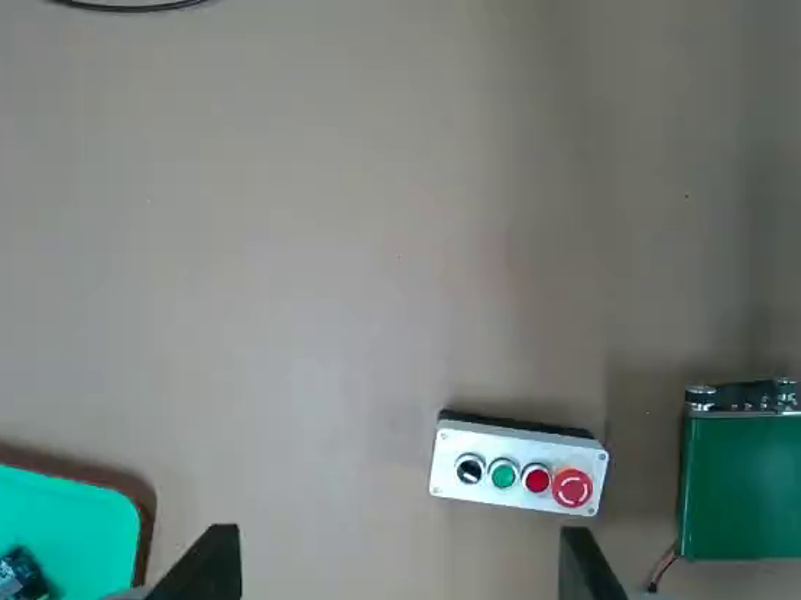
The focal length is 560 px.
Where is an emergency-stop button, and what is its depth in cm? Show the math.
Location: (570, 485)
Opposite edges: (553, 488), (592, 488)
Size in pixels = 592 - 553 = 39 px
Real size ≈ 3.8 cm
Distance from the camera = focal length × real size / size in pixels = 560 × 3.8 / 39 = 54.6 cm
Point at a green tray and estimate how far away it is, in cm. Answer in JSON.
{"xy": [78, 528], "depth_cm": 63.0}
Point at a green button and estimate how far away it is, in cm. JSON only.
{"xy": [503, 476], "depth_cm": 54.5}
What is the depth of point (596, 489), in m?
0.554
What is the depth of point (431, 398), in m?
0.610
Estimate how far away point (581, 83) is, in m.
0.550
